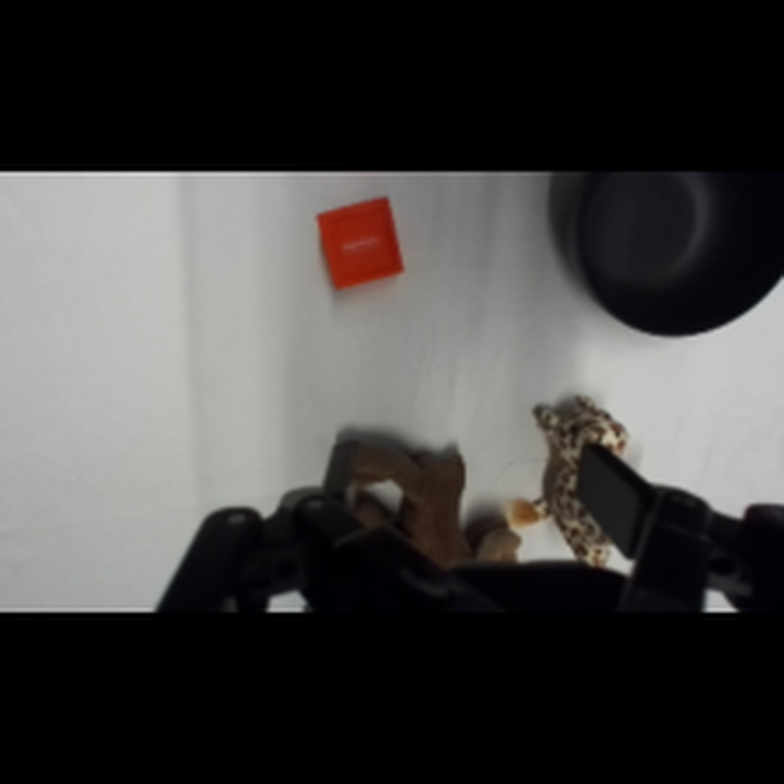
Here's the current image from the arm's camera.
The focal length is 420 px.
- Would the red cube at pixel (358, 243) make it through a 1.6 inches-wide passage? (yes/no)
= no
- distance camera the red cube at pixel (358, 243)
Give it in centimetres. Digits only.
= 31.8
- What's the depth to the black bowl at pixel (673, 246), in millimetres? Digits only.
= 371
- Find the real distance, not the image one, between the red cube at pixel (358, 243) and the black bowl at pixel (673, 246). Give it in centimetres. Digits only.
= 27.7
